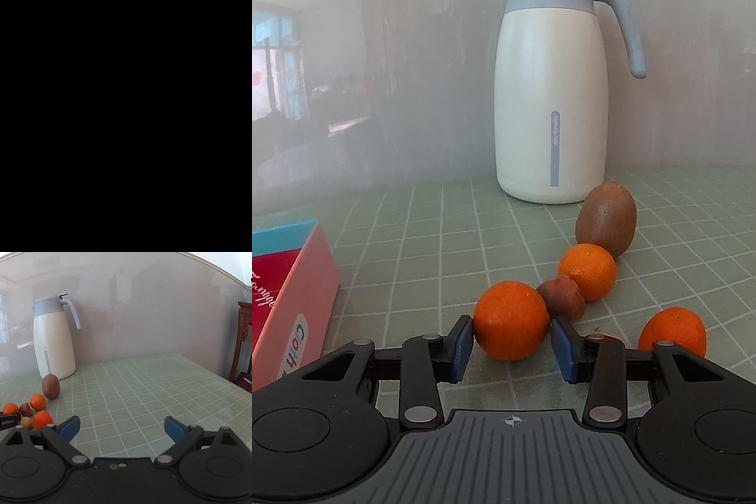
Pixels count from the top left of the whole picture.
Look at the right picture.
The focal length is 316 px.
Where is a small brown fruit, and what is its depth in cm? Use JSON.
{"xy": [562, 295], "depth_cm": 17.3}
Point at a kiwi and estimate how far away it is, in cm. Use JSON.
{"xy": [605, 220], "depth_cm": 21.9}
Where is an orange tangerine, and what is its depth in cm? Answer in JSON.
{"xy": [511, 314], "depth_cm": 14.2}
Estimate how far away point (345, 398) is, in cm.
6.1
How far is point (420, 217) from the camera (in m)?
0.320
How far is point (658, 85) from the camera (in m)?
0.396
